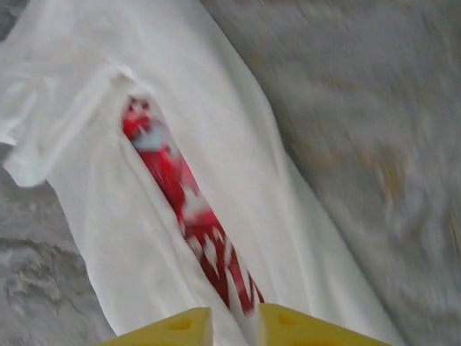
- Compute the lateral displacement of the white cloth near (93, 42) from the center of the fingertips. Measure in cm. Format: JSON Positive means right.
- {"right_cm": -12.3}
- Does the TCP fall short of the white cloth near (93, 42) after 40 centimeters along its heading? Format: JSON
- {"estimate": false}
